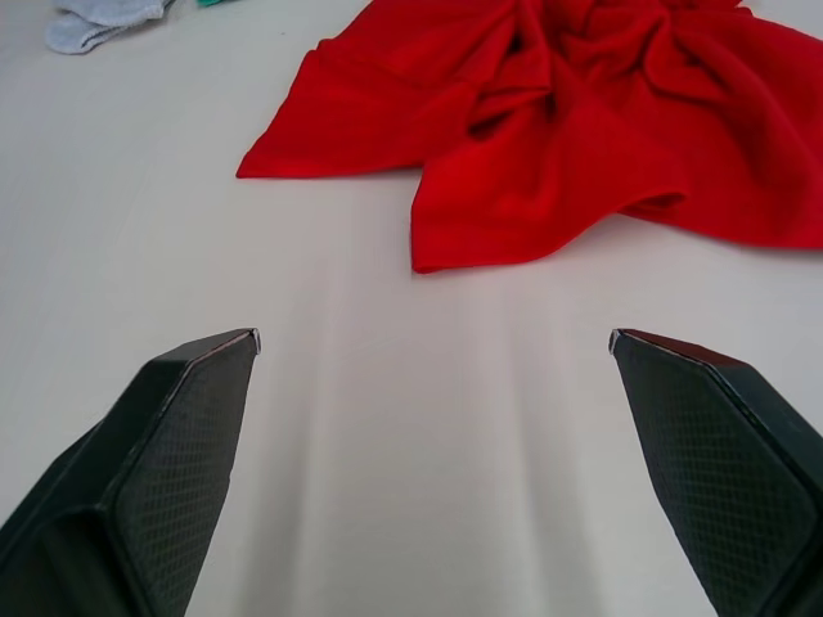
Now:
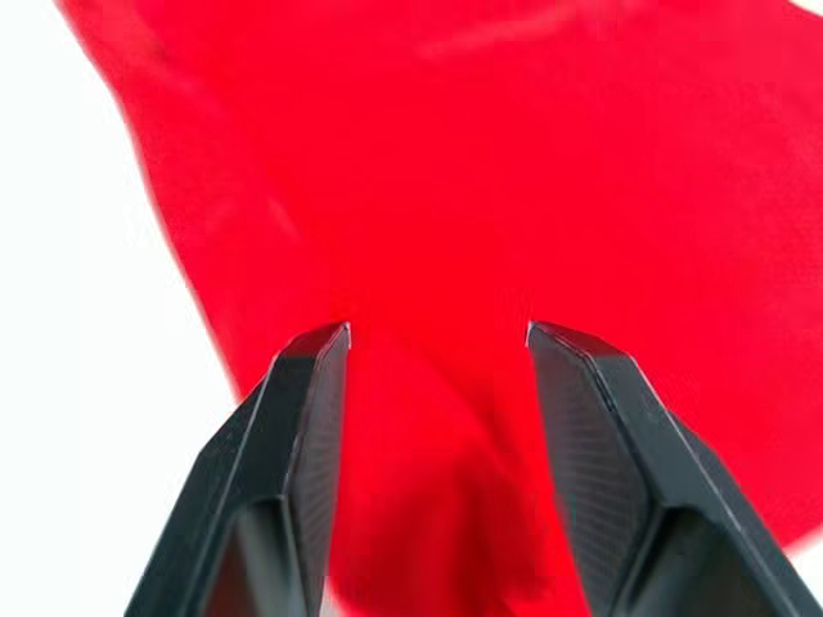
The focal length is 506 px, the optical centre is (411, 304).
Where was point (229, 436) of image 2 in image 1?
on the gripper
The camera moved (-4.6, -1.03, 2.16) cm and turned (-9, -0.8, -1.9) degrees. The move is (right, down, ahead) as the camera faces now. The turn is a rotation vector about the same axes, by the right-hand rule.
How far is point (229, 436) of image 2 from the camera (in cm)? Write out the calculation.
Match in image 1: it moves with the camera, so can't triangulate
Depth ~ 6.4 cm
